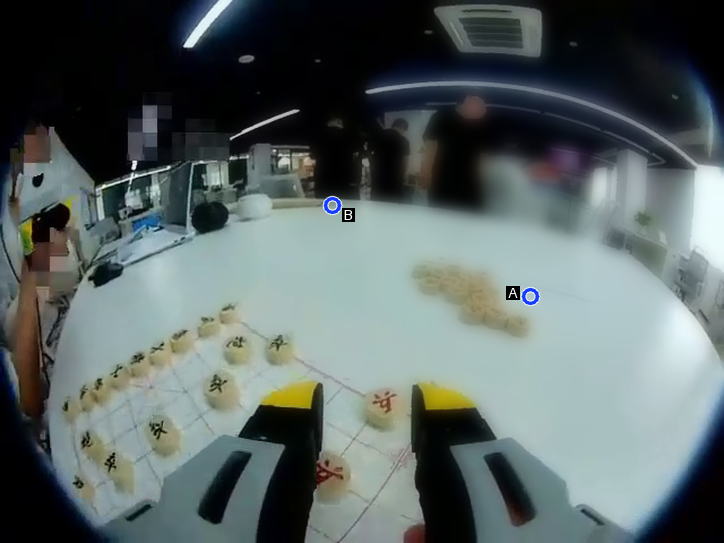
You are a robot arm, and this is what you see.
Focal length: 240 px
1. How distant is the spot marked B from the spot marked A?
~0.860 m
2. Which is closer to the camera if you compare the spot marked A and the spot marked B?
the spot marked A
